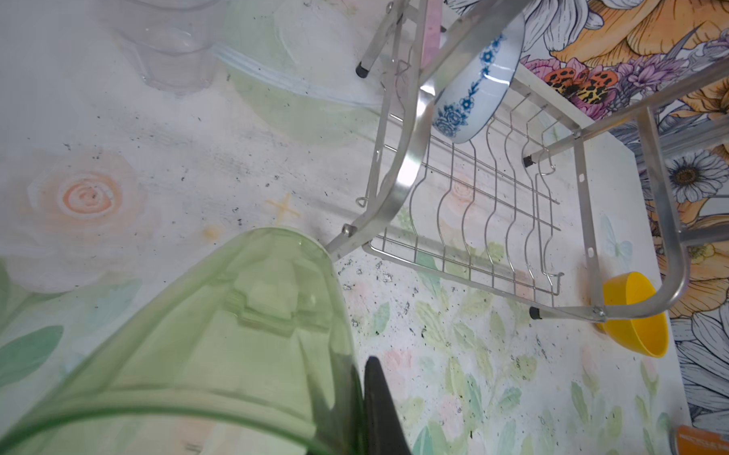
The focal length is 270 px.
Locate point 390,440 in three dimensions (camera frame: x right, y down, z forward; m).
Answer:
(0.006, 0.045, 0.063)

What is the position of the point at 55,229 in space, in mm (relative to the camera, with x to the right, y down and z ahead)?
(-210, 1, 180)

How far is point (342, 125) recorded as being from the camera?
1.007 ft

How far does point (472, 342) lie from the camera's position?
1.057 feet

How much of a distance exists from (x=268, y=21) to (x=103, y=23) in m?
0.14

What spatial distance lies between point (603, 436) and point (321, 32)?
62.8 cm

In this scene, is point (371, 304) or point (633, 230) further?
point (633, 230)

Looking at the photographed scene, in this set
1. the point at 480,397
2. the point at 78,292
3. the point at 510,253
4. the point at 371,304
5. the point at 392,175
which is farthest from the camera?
the point at 510,253

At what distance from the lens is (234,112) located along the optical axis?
25.4cm

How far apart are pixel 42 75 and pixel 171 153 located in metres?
0.10

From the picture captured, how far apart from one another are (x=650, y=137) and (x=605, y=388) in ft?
1.11

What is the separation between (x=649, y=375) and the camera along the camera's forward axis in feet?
1.58

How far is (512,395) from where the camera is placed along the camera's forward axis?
0.33 m

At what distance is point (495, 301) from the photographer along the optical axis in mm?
354

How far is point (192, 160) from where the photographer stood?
0.23m

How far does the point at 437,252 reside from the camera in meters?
0.33

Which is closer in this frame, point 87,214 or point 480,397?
point 87,214

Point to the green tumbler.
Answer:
[231, 344]
